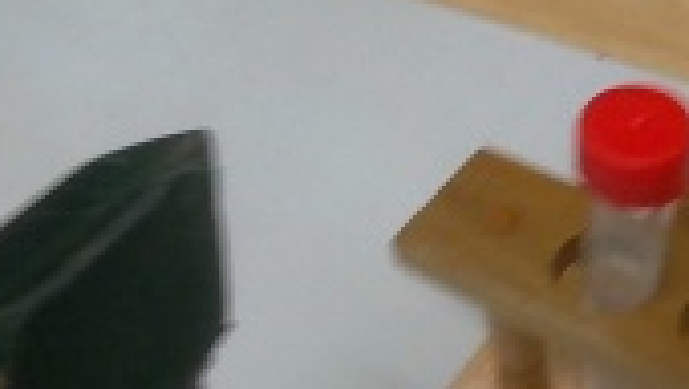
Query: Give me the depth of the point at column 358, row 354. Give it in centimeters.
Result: About 28.5 centimeters.
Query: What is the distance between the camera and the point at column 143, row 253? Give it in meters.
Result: About 0.073 meters.
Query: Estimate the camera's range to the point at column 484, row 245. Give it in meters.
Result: About 0.191 meters.
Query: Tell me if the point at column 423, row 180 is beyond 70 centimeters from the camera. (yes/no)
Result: No.
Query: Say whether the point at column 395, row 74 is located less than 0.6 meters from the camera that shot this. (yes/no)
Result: Yes.
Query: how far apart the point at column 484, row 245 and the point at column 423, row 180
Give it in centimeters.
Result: About 14.0 centimeters.
